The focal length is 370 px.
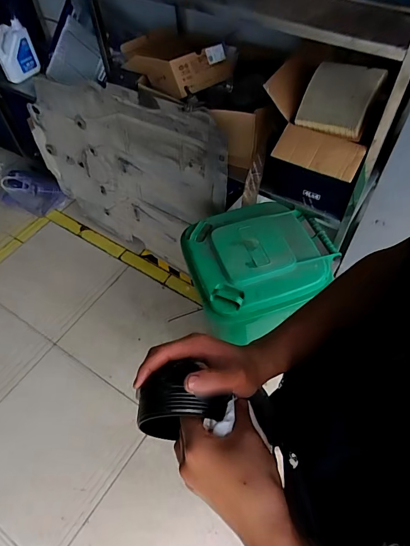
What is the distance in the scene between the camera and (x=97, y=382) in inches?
62.44

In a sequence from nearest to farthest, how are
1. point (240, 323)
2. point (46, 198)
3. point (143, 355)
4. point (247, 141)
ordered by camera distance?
point (240, 323)
point (247, 141)
point (143, 355)
point (46, 198)

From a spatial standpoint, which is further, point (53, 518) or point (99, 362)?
point (99, 362)

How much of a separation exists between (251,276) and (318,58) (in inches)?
24.76

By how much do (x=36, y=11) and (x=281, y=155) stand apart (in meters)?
1.633

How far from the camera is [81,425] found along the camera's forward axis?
145.5 cm

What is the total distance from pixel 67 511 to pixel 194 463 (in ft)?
4.297

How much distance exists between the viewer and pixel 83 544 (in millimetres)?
1280

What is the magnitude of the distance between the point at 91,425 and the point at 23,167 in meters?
1.635

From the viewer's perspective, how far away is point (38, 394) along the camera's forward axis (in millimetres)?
1541

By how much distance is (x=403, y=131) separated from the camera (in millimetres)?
1149

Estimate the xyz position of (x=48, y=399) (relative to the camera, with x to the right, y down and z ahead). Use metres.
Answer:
(-0.648, 0.522, 1.529)

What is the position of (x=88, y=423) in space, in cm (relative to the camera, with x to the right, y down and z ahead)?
(-46.2, 59.5, 146.3)

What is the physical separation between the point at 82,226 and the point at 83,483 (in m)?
1.314

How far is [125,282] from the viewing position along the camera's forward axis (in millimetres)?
1885

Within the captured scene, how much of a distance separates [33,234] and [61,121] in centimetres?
75.3

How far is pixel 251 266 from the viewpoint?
1118 millimetres

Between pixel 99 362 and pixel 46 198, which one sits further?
pixel 46 198

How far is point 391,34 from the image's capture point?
2.572 ft

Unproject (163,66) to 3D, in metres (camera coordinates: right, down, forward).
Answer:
(-0.130, -0.651, 1.173)

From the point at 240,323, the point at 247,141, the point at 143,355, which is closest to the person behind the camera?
the point at 240,323

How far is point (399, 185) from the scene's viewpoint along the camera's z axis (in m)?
1.269
